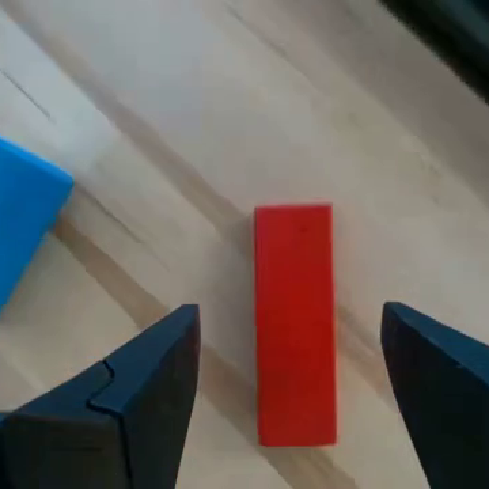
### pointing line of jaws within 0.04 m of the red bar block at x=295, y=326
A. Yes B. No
A

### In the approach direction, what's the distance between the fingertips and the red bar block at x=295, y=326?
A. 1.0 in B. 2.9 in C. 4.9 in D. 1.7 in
A

